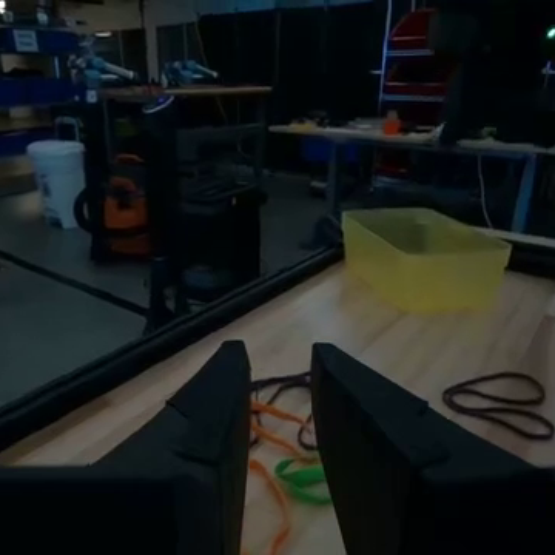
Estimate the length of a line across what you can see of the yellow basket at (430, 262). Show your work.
Real size ≈ 18.4 cm
Edge pixels: (346, 260), (507, 260)
Size in pixels = 507 - 346 = 161 px
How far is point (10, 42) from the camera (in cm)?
407.8
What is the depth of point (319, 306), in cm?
53.8
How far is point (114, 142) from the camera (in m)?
3.302
